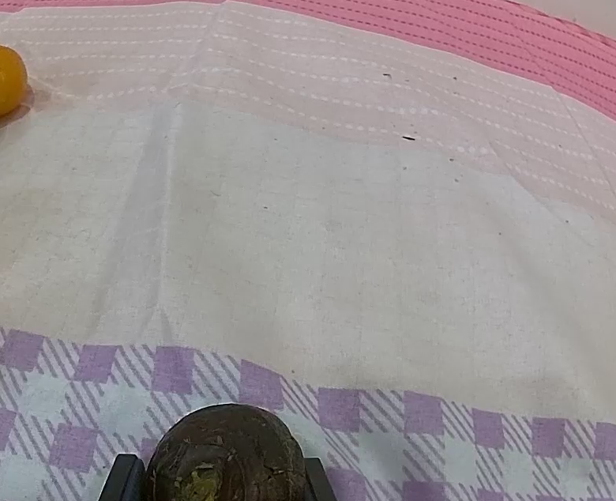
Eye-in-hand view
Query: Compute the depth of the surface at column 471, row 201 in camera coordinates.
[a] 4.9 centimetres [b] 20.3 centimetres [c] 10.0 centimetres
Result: b
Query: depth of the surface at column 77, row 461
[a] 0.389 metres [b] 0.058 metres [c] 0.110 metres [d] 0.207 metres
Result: c
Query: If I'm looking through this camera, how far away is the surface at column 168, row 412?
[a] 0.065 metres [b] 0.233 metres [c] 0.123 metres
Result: c
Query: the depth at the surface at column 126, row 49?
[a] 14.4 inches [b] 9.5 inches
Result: b
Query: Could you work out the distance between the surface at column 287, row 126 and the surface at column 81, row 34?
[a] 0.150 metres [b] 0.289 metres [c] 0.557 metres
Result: a
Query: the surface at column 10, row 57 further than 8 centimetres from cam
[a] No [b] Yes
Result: b
